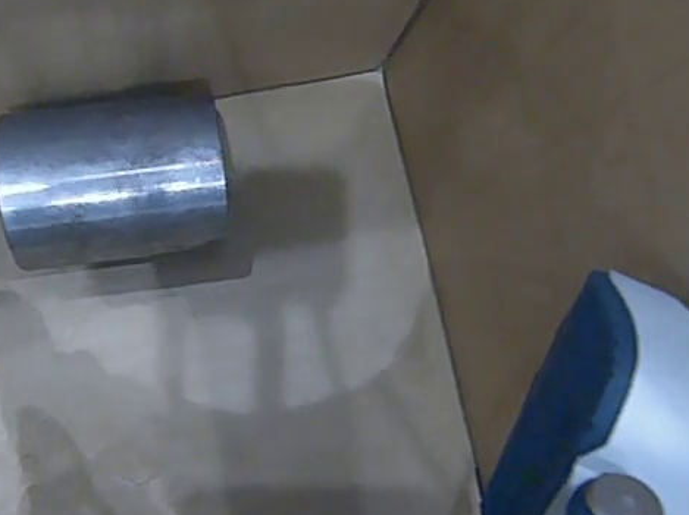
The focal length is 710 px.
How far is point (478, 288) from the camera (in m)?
0.164
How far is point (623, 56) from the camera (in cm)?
10.1
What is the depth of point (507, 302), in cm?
15.1
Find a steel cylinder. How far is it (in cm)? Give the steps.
Location: (112, 187)
Opposite edges: (98, 96), (127, 263)
Apparent span = sqrt((127 - 98)^2 + (263 - 96)^2) = 169 px
Physical span: about 4.0 cm
Depth = focal length * physical span / apparent span = 710 * 4.0 / 169 = 16.8 cm
